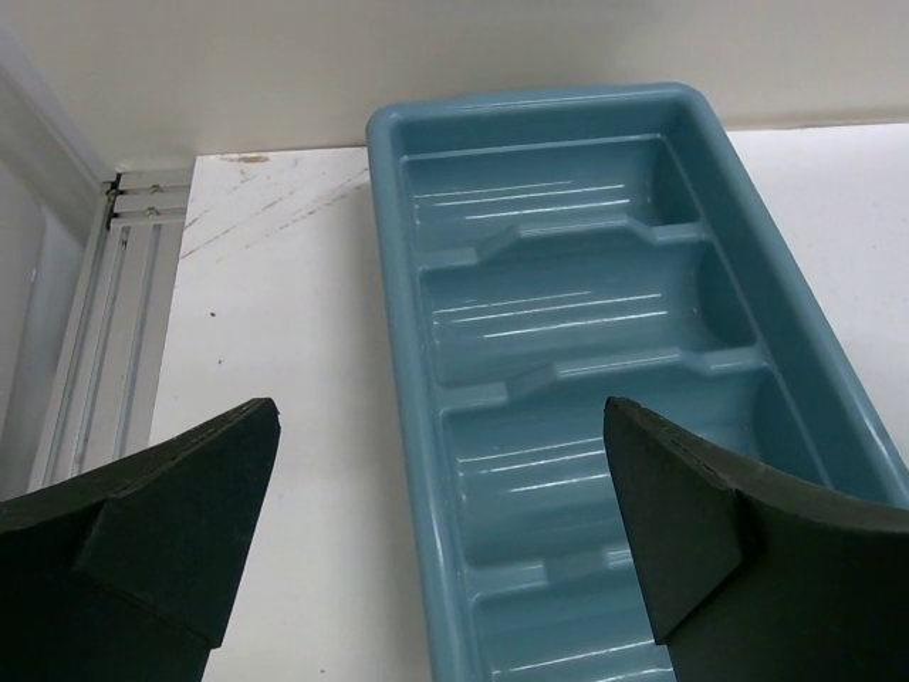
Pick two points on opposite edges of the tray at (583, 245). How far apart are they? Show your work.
Real span: about 29.4 cm
Edge pixels: (399, 409), (842, 355)
Span in pixels = sqrt((842 - 399)^2 + (409 - 355)^2) = 446 px
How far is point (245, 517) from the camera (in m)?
0.130
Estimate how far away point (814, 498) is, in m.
0.079
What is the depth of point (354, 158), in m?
0.564
